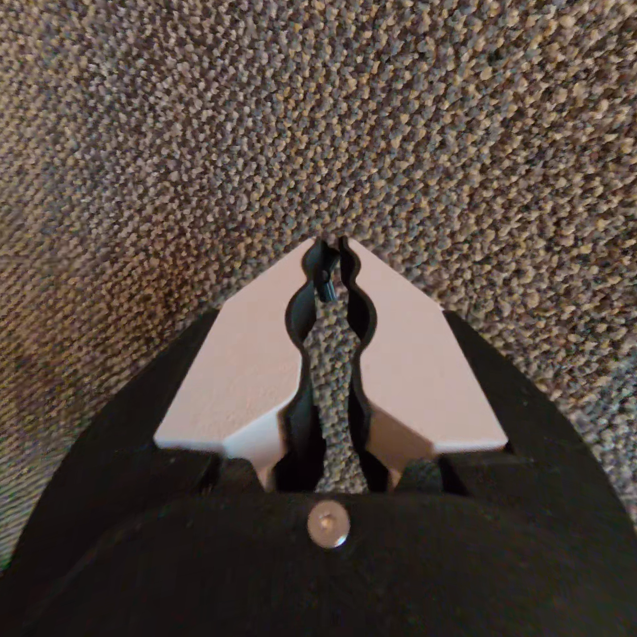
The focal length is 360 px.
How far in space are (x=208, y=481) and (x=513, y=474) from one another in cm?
5.0

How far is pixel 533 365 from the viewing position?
174 mm

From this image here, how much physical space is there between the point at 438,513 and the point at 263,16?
0.198 metres

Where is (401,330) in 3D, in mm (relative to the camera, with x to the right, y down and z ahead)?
(21, 2, 88)

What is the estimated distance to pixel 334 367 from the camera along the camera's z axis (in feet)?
0.695

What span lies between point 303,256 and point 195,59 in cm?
13.5

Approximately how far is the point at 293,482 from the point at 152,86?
9.57 inches

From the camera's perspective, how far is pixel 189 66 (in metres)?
0.171

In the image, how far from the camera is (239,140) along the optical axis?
177 millimetres

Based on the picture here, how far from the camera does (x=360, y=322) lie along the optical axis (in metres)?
0.105

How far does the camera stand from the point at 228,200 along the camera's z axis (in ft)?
0.634

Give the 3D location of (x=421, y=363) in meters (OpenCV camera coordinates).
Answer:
(0.023, 0.009, 0.080)

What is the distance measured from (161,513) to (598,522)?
6.4 cm

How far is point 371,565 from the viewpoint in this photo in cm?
5.0

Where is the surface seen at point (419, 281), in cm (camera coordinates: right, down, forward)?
(5.1, -2.0, 17.7)

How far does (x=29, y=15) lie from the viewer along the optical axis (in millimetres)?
188

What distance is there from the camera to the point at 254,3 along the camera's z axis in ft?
0.492

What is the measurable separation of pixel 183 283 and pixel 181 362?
156 millimetres
